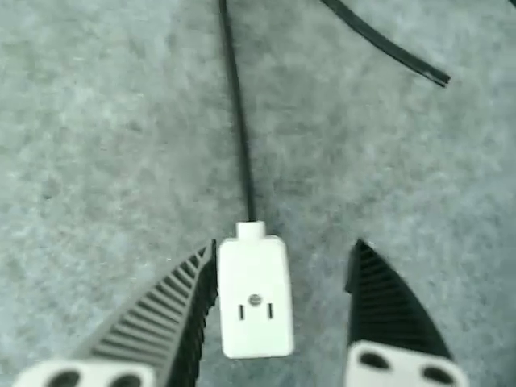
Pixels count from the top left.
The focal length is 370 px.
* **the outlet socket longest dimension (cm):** 4.5
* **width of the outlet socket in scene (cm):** 2.4
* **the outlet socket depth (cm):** 12.1
